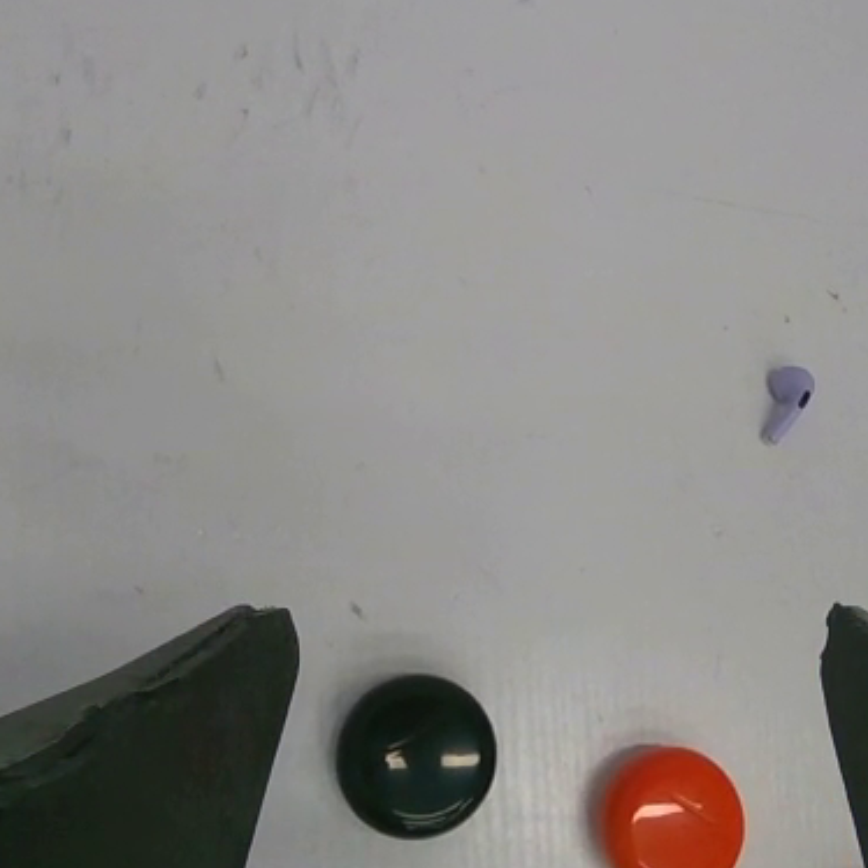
Prompt: Does the black round disc lie left or right of the jaws?
Response: left

Prompt: Camera-to-black round disc range? [inches] Round it. Digits only.
Response: 11

